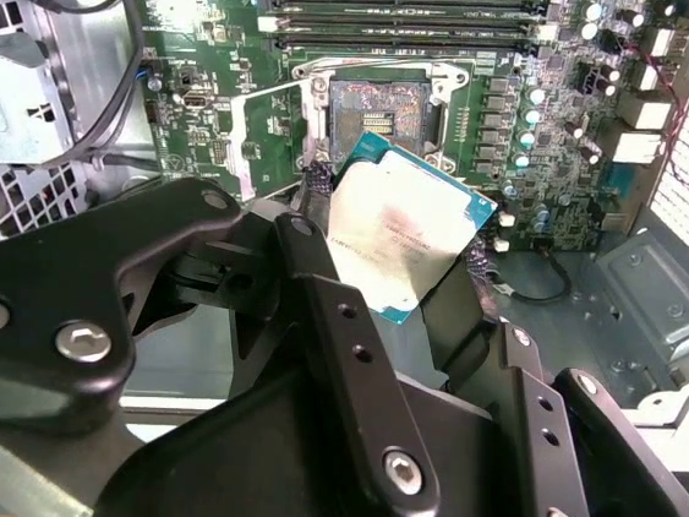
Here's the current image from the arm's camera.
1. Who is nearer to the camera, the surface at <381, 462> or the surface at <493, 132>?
surface at <381, 462>
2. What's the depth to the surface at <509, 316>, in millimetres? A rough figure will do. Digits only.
298
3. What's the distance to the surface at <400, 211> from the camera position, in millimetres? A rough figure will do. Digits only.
138
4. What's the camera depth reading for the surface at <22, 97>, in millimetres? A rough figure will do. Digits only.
217
